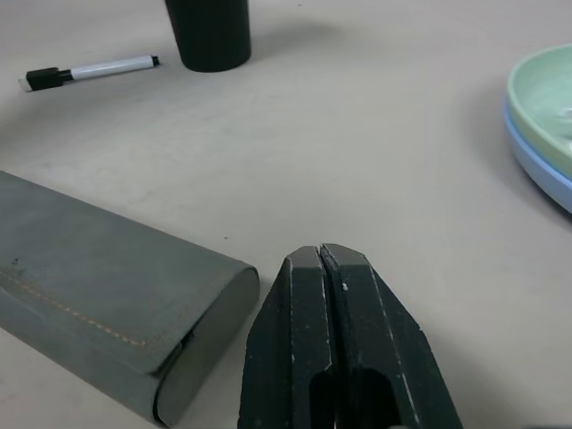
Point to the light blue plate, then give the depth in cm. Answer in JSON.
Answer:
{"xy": [561, 195], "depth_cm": 15.1}

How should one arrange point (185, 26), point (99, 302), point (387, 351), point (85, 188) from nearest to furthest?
1. point (387, 351)
2. point (99, 302)
3. point (85, 188)
4. point (185, 26)

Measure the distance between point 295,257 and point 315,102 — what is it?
17.6cm

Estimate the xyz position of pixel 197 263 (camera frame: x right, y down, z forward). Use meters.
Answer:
(-0.027, 0.015, 0.123)

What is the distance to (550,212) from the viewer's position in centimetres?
16.8

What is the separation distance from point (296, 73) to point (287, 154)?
9.6 cm

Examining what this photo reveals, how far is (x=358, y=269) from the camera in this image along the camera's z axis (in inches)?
3.06

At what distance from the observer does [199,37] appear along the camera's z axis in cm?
27.3

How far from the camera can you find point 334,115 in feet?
0.76

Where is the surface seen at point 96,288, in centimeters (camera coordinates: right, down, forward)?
(-5.6, 2.2, 11.6)

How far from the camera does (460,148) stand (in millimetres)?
202

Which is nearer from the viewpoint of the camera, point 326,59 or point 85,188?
point 85,188

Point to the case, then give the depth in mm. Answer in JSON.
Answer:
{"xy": [85, 287], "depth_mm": 117}

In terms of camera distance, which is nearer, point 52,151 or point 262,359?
point 262,359

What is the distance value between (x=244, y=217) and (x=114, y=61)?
0.670 feet

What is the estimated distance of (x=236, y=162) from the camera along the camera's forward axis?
0.20 meters

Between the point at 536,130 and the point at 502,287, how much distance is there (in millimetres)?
61

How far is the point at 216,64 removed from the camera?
0.28 metres

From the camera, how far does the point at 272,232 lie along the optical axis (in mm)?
167
